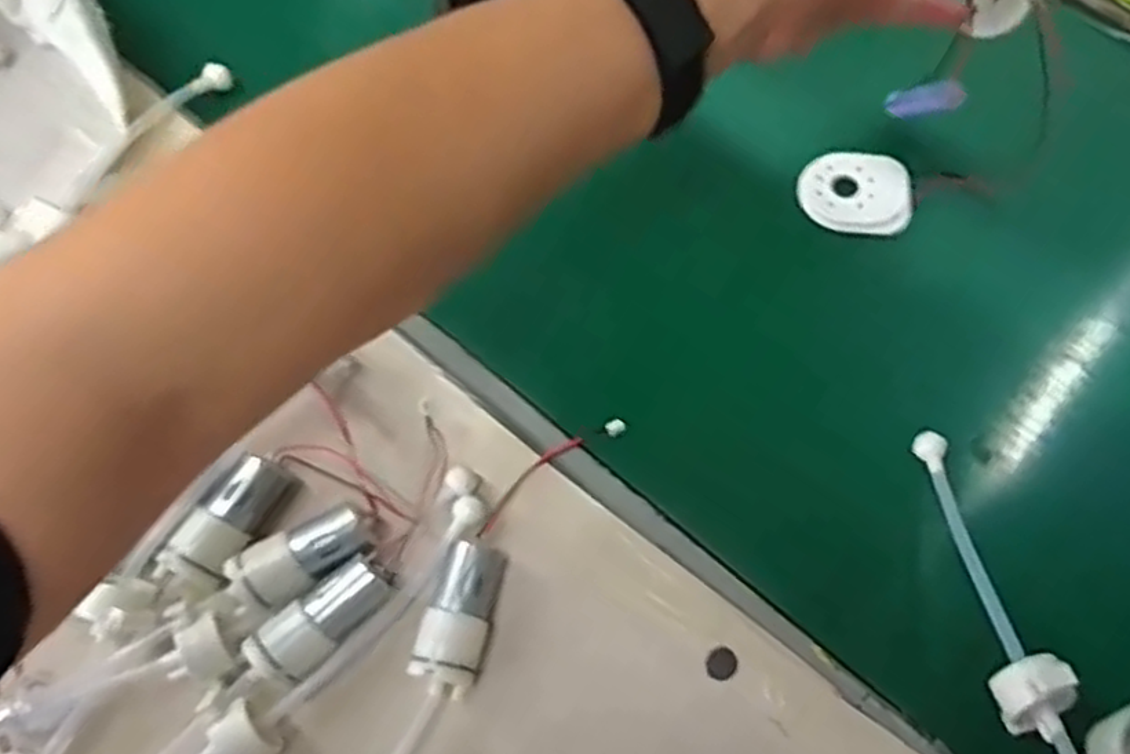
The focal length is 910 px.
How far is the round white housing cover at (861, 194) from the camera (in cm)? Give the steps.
Opposite edges: (795, 195), (913, 195)
Real size ≈ 6.3 cm
Apparent size = 913 − 795 = 118 px
Depth = focal length × real size ÷ apparent size = 910 × 6.3 ÷ 118 = 48.6 cm
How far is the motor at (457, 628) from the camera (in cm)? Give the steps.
Opposite edges: (483, 542), (436, 689)
Real size ≈ 6.4 cm
Apparent size = √((483 − 436)² + (689 − 542)²) = 154 px
Depth = focal length × real size ÷ apparent size = 910 × 6.4 ÷ 154 = 37.8 cm
